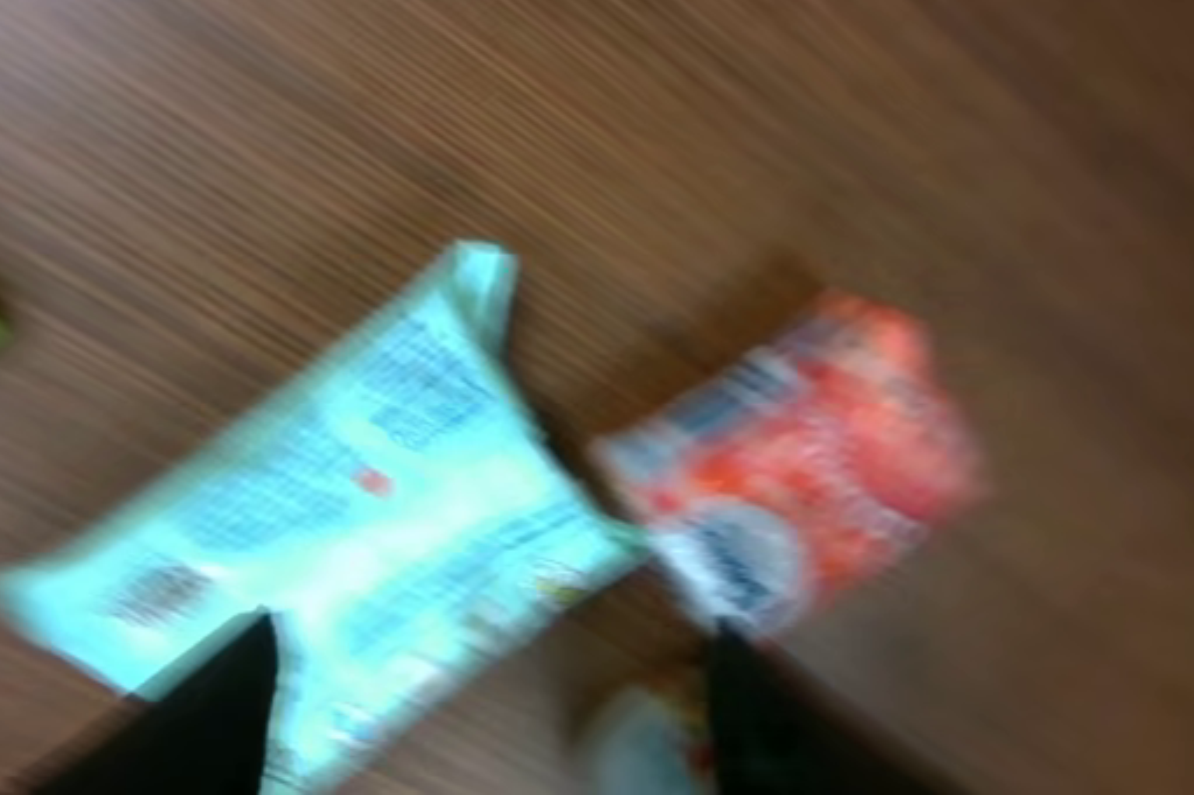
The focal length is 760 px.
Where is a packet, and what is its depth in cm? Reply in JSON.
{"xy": [791, 476], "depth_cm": 16.6}
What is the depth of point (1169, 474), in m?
0.211
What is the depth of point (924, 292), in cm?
19.3
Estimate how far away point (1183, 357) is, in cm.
20.5
